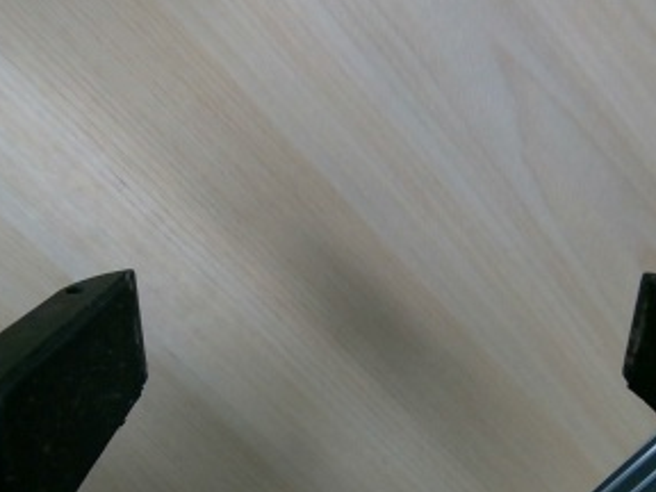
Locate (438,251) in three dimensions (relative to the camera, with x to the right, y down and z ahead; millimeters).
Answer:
(39, 2, 172)

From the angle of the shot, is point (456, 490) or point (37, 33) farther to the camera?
point (456, 490)

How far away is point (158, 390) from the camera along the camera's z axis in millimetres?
174

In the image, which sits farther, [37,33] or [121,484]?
[121,484]

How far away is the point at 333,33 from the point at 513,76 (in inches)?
2.44

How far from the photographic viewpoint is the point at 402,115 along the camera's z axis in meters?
0.166

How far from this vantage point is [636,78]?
168 millimetres

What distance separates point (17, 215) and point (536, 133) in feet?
0.577

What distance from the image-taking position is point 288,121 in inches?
6.46

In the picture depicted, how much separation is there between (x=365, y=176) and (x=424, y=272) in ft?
0.129

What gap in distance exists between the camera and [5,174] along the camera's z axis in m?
0.162

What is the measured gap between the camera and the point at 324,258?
17.1 centimetres

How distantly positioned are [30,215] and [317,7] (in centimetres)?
11.5

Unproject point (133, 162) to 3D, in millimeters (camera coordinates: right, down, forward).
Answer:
(-64, -27, 163)

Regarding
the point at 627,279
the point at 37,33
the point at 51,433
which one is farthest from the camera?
the point at 627,279

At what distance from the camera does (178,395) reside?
0.175 metres

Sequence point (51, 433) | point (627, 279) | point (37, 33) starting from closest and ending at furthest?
point (51, 433), point (37, 33), point (627, 279)

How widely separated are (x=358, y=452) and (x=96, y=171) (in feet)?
0.439

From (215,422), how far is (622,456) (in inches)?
6.12

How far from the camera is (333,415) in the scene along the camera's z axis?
0.586 feet

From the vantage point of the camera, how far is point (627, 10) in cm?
16.5

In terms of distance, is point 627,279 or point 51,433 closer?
point 51,433

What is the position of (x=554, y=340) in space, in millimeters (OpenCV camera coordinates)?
(83, 35, 179)
